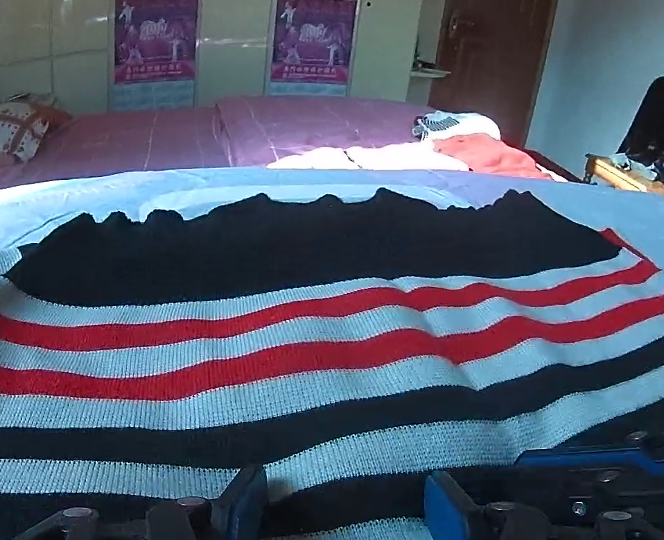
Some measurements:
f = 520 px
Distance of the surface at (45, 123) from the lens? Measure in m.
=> 1.468 m.
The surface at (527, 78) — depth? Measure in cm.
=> 326.5 cm.
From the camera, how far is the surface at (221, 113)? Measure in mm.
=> 1703 mm.
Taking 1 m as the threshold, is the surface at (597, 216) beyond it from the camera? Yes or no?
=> No.
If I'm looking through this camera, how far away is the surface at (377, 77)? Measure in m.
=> 2.575 m.
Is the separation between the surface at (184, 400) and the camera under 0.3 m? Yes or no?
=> Yes.
